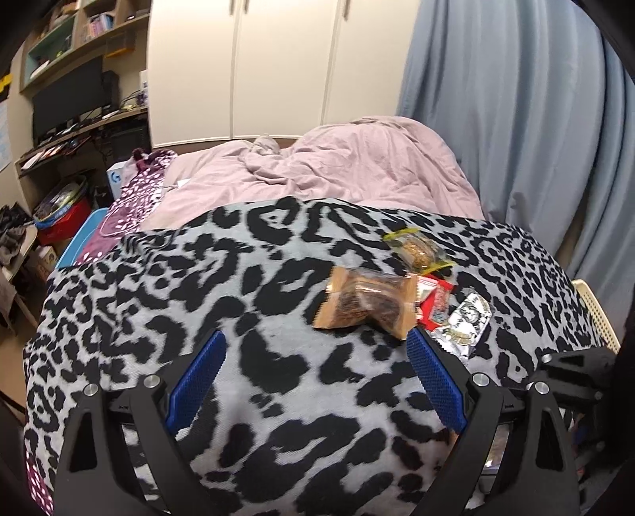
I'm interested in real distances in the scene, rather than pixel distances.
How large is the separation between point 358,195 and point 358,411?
63.0 cm

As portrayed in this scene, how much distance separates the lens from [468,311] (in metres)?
0.196

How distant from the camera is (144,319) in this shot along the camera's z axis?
162 millimetres

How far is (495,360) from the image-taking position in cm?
17.0

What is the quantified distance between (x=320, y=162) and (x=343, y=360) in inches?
28.58

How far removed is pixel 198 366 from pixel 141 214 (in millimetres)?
858

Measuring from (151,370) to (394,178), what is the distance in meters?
0.770

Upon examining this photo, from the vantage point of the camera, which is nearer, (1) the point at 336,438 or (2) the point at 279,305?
(1) the point at 336,438

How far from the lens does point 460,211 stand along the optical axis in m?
0.699

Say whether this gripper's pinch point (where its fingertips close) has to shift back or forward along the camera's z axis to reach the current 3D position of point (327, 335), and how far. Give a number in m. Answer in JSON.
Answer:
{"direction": "forward", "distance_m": 0.050}

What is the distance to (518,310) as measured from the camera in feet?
0.718

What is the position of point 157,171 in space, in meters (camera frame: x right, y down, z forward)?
(-0.749, -0.427, 0.916)

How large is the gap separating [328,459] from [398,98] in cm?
138.9

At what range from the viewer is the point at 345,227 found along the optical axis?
0.276 meters

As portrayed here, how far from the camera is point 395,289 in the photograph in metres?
0.185

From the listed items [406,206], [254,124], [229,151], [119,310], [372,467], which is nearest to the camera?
[372,467]

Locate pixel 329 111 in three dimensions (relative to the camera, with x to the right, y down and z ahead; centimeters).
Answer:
(6.4, -74.1, 104.3)

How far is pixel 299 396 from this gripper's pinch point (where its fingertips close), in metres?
0.057

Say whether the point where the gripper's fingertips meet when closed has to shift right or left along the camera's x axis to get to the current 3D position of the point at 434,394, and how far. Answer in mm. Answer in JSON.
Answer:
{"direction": "right", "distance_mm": 46}

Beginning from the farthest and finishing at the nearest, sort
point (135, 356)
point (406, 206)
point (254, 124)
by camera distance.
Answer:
point (254, 124) → point (406, 206) → point (135, 356)

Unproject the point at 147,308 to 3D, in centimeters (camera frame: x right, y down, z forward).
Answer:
(-14.4, 4.0, 16.9)

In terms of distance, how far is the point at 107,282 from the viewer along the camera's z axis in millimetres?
236

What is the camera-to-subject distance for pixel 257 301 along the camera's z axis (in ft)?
0.639

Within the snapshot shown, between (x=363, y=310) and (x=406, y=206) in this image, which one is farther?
(x=406, y=206)

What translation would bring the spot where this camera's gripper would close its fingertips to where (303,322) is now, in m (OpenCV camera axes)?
(-0.010, 0.012, 0.055)

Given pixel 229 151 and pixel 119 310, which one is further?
pixel 229 151

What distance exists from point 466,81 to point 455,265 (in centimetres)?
95.5
